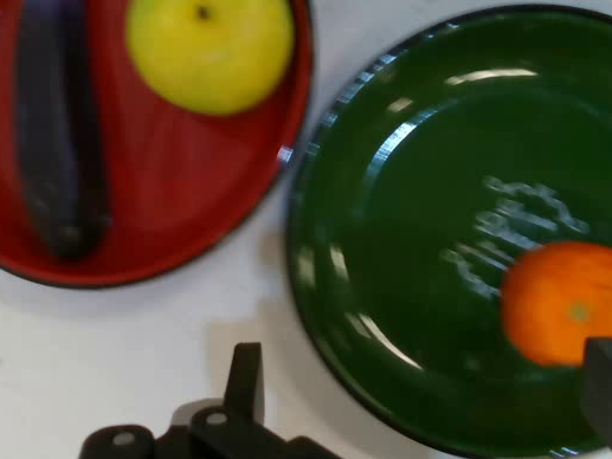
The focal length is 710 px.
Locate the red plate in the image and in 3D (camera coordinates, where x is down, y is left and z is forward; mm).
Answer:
(180,201), at (-16, 73, 415)

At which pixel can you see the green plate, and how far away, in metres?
(406, 188), 0.392 metres

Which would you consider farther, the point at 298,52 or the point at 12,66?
the point at 12,66

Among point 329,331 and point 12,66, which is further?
point 12,66

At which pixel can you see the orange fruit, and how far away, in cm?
(571, 301), 33.0 cm

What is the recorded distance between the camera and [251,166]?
0.405 meters

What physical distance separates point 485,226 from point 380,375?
0.097m

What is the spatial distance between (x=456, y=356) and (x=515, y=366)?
1.18 inches

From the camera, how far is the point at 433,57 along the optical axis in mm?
376

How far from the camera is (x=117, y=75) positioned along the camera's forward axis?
426 millimetres

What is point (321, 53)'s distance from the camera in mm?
407

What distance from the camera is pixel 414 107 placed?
0.390 meters

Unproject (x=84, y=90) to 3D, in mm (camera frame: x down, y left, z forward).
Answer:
(-80, 128, 413)

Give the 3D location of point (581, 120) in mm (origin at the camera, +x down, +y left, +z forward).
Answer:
(-57, -143, 379)

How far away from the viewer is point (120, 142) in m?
0.424

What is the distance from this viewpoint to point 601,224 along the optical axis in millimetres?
375

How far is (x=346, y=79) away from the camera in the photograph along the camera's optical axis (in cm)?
40.4

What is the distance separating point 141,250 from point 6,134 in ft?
0.372

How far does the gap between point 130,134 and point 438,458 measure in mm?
253
